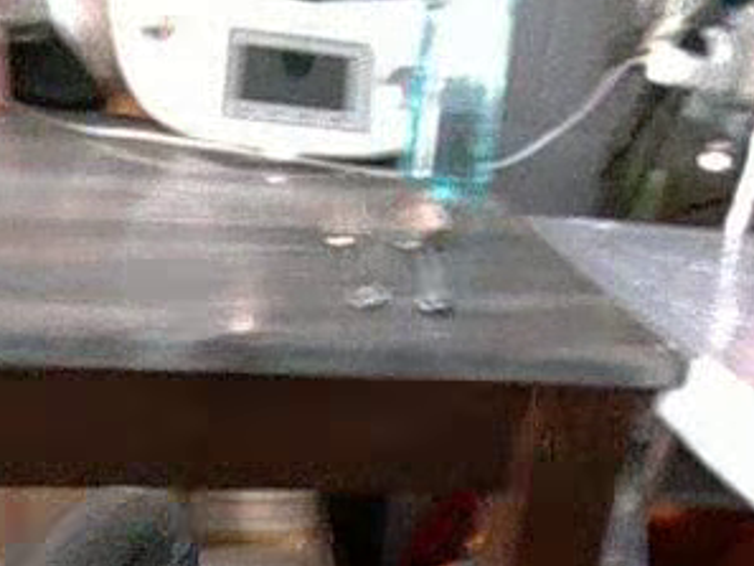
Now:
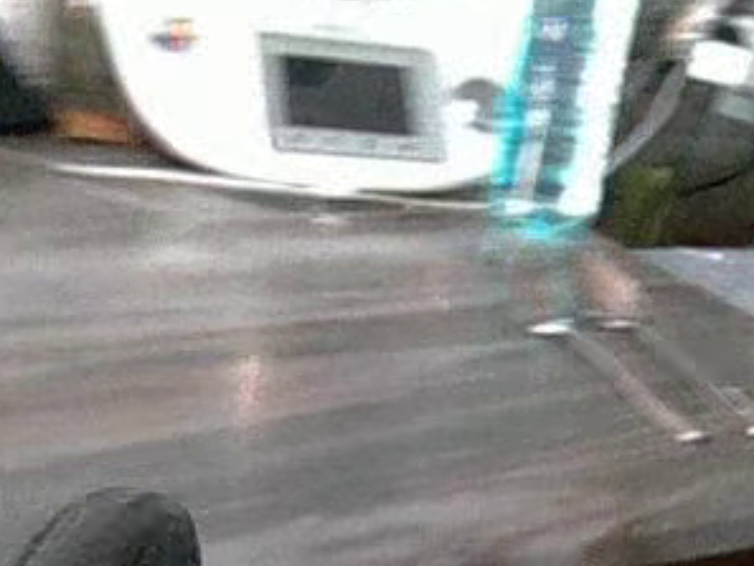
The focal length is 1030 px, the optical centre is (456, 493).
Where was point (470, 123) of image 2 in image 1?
[398, 103]
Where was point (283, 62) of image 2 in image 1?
[245, 50]
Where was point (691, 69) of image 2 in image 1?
[649, 73]
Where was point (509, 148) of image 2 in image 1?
[413, 121]
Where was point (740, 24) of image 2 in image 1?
[706, 34]
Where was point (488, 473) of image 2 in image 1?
[170, 301]
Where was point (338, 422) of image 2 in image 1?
[96, 267]
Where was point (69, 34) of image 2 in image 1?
hidden
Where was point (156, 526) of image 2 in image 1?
on the gripper
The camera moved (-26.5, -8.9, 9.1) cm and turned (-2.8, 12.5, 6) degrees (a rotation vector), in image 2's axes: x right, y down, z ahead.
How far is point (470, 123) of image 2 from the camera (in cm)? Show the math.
In image 1: (398, 103)
Lens distortion: small
With the camera's turn undone = (398, 103) rotated by (2.8, -12.5, -6) degrees = (116, 47)
Shift in x = 116 − 470 = -354 px
Pixels from centre = 116 − 456 = -340 px
Depth = (focal length × move right − pixels from centre × move ahead) ÷ shift = (1030 × (-26.5) − (-340) × 9.1) ÷ (-354) = (-27295 − (-3094)) ÷ (-354) = -24201 ÷ (-354) = 68.4 cm
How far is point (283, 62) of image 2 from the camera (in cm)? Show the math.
In image 1: (245, 50)
Lens distortion: small
With the camera's turn undone = (245, 50) rotated by (2.8, -12.5, -6) degrees = (-67, -10)
Shift in x = -67 − 283 = -350 px
Pixels from centre = -67 − 456 = -523 px
Depth = (focal length × move right − pixels from centre × move ahead) ÷ shift = (1030 × (-26.5) − (-523) × 9.1) ÷ (-350) = (-27295 − (-4759.3)) ÷ (-350) = -22535.7 ÷ (-350) = 64.4 cm
